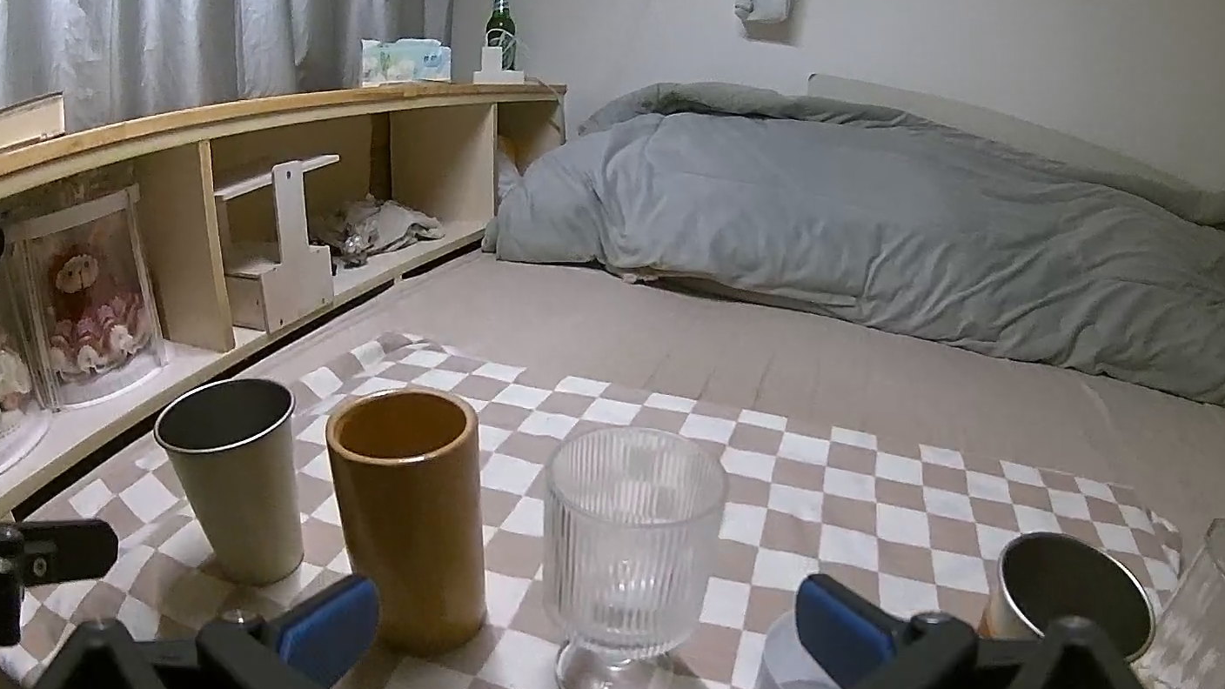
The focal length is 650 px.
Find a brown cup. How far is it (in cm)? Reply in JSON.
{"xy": [387, 500], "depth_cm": 26.5}
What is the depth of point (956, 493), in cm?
45.1
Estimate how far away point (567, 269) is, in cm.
114.0
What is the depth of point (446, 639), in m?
0.313
